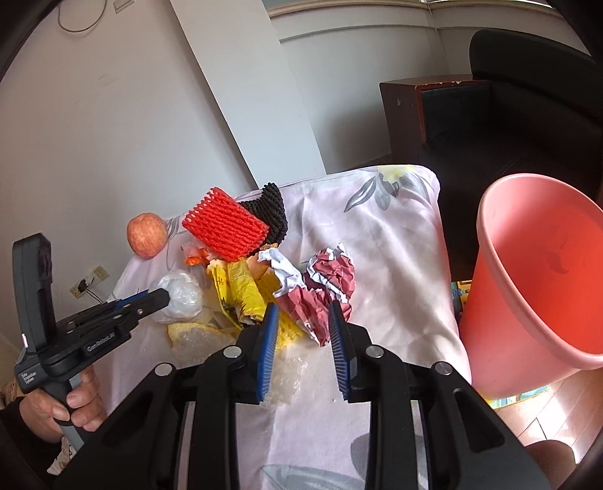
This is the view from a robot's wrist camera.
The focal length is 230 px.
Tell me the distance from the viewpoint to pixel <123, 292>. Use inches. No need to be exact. about 12 inches
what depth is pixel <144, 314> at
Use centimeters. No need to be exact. about 17 centimeters
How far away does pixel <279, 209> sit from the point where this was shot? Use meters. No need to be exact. about 0.26 meters
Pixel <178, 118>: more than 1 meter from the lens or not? no
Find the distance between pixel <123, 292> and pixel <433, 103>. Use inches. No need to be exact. about 35 inches
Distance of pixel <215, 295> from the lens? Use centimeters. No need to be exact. about 24 centimeters
